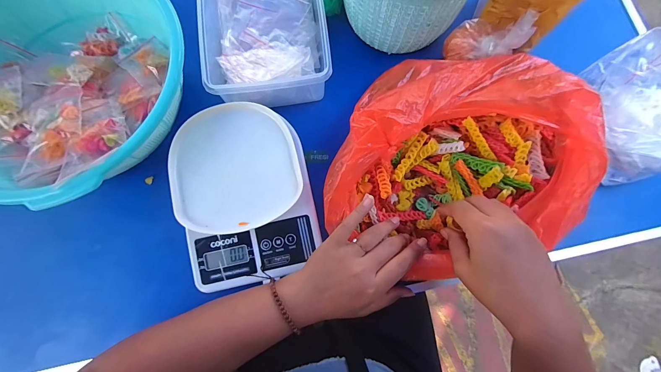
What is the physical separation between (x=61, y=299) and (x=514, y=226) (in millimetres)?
515

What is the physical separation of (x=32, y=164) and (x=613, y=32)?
2.636ft

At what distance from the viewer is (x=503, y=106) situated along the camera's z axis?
313mm

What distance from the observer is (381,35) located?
0.38m

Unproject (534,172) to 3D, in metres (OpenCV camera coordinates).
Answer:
(0.234, -0.015, 0.329)

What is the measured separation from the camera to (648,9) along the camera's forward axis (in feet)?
4.00

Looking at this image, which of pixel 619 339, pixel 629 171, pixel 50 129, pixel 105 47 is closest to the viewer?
pixel 50 129

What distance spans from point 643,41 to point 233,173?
1.741 ft

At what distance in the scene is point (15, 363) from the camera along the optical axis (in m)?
0.34

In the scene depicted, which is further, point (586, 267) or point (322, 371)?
point (586, 267)

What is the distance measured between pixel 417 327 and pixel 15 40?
73.7 centimetres

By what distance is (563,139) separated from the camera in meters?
0.33

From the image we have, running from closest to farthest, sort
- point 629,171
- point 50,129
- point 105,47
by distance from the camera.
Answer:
point 50,129, point 629,171, point 105,47

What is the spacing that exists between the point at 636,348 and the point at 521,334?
44.82 inches

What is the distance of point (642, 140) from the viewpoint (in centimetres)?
33.2

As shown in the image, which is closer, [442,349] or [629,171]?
[629,171]

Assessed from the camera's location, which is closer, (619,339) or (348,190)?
(348,190)

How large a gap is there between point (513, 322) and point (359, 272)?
0.14m

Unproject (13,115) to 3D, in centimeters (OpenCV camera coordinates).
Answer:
(-36.8, -8.1, 33.4)

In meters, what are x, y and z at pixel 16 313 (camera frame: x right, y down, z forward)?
(-0.387, 0.158, 0.356)

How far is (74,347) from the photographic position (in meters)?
0.34

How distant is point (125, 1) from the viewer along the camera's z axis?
0.38 metres

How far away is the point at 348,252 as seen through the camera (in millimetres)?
297
